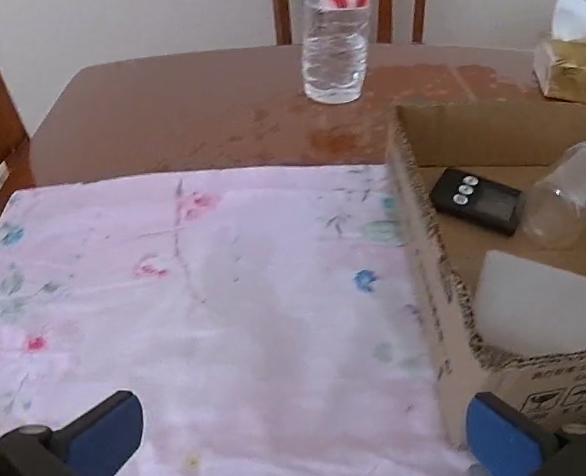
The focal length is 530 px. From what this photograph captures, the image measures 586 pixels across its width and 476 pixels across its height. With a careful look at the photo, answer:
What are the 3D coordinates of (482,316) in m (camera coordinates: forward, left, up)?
(0.251, -0.094, -0.039)

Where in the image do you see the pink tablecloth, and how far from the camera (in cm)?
[203,307], 32.7 cm

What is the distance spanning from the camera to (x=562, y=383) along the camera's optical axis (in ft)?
0.698

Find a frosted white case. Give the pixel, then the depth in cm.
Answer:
(547,303), 25.3 cm

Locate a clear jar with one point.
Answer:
(572, 193)

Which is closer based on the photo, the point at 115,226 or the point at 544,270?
the point at 544,270

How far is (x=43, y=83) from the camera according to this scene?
1292mm

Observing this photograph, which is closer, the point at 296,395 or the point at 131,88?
the point at 296,395

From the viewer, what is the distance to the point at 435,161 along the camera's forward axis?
0.419 meters

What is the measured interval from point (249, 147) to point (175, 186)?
8.7 centimetres

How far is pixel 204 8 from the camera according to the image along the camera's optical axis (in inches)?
47.78

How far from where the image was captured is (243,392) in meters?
0.279

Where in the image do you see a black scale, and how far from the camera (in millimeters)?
[475,202], 368 millimeters

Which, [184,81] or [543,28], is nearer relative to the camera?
[184,81]

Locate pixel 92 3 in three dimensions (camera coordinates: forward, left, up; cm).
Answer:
(117.0, 50.0, 59.0)

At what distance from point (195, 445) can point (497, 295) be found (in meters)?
0.174

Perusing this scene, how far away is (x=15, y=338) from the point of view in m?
0.310

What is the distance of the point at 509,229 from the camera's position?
350 mm

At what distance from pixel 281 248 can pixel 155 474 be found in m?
0.178

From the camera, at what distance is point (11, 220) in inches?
15.90

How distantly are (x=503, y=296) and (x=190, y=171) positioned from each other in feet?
0.899

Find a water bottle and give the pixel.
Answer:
(338,8)
